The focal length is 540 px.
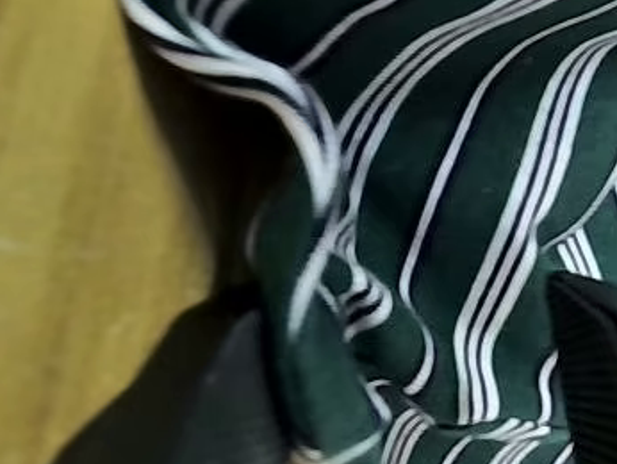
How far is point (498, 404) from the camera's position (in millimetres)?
126

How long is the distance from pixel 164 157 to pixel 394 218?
0.046 m

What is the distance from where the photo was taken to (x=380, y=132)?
0.104m

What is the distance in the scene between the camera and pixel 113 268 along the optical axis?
0.090 meters

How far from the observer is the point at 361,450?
3.78 inches

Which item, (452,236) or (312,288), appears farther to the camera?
(452,236)

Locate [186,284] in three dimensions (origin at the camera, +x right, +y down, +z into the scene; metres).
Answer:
(-0.022, 0.009, 0.100)

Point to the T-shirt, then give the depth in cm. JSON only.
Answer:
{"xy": [475, 129], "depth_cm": 10.4}

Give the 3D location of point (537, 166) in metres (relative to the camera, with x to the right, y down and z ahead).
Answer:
(0.047, -0.013, 0.107)

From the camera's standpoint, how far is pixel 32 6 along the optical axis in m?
0.084

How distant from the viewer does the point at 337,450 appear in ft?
0.290

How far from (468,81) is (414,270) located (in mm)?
40

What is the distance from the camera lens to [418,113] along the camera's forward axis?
10.2cm

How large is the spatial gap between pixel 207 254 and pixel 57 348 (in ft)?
0.097

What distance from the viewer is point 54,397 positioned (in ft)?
0.276

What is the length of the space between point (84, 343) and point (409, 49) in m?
0.070
